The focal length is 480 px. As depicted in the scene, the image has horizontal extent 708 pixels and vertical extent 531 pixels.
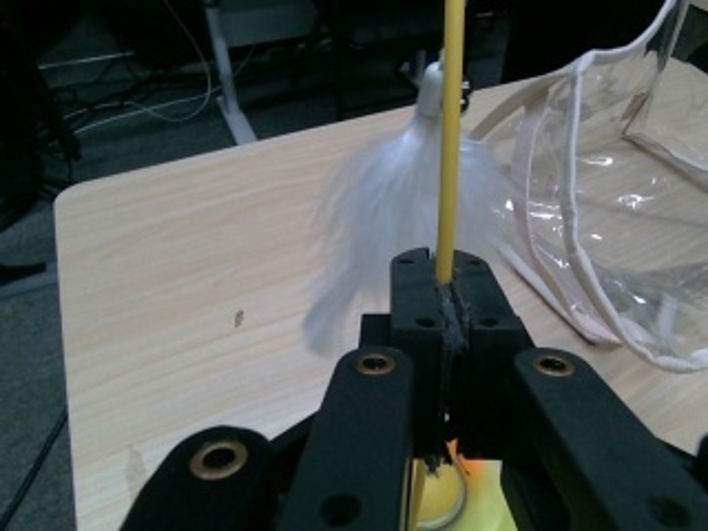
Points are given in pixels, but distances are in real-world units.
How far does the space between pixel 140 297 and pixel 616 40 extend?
1.583 metres

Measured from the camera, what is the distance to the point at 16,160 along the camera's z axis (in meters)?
1.402

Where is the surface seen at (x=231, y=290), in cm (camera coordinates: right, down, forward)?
(-9.1, 1.9, 36.8)

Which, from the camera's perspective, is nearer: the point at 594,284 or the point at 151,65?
the point at 594,284

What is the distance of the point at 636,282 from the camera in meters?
0.348

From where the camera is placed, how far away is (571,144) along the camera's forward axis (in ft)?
0.784

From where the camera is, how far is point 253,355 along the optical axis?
1.075 feet

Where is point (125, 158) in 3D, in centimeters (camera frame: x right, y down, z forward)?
(-74.6, -35.2, 163.5)

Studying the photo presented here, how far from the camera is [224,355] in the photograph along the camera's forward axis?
0.328 meters

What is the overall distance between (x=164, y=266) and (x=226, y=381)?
0.123 m

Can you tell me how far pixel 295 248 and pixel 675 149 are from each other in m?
0.396

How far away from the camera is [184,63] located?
1.991 m

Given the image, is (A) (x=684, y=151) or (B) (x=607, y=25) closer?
(A) (x=684, y=151)

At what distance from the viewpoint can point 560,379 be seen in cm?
6.7

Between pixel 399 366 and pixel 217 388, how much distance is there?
264 millimetres

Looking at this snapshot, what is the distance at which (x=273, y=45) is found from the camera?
2.000 metres
